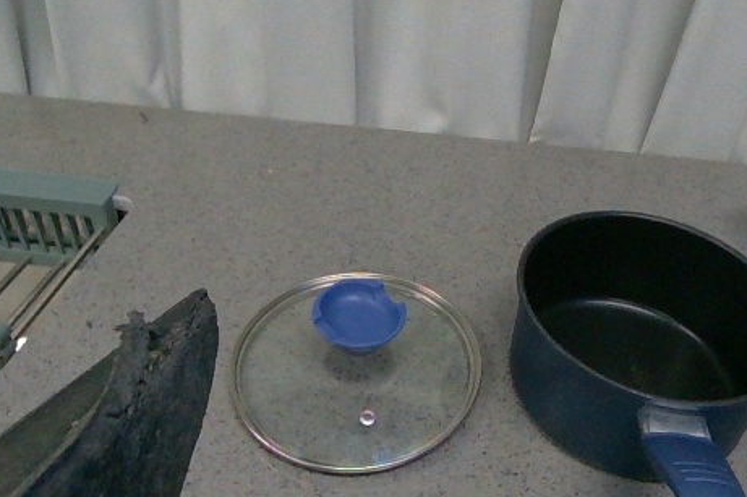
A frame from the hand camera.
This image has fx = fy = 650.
Input: Report the distance the pot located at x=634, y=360 lies ahead of the fingertips along the gripper's heading.
Output: About 0.260 m
Input: How far in front of the end effector tip, along its axis, is the lid located at x=331, y=408?
Output: About 0.212 m
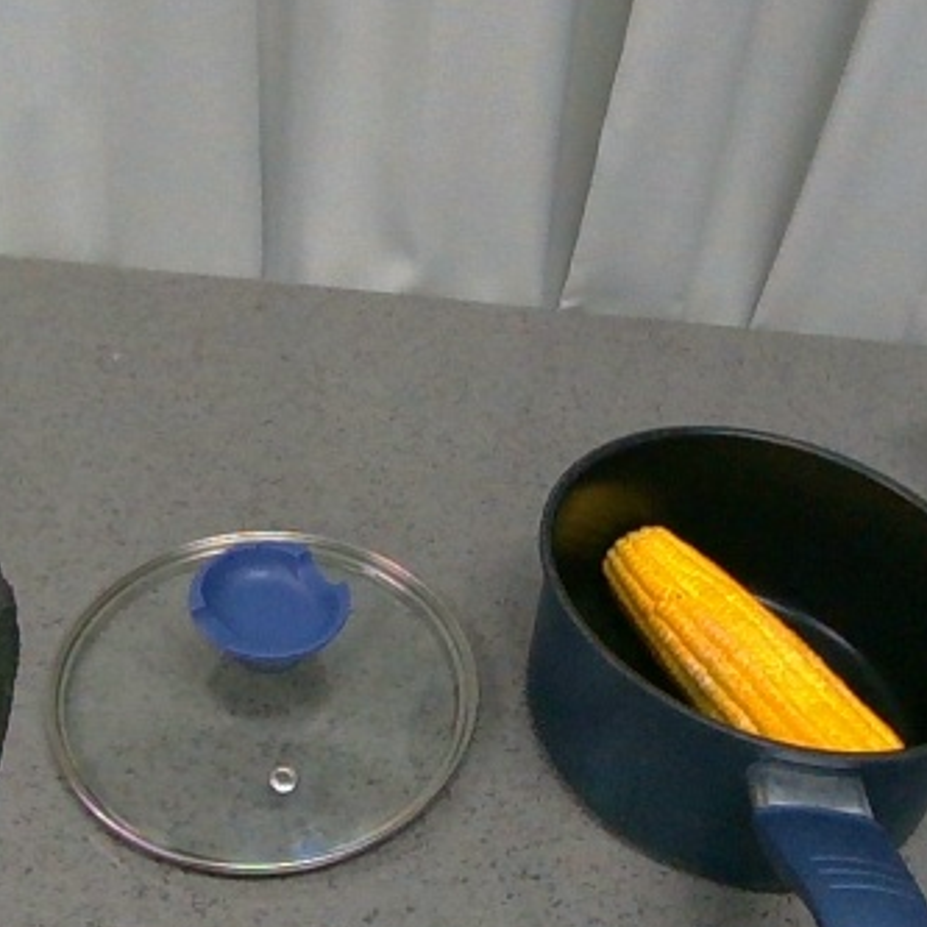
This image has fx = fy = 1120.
Input: Report the distance the corn lies ahead of the fingertips along the gripper's heading.
Output: About 0.218 m
Input: How far in front of the end effector tip, along its axis, is the lid located at x=224, y=766?
Output: About 0.212 m
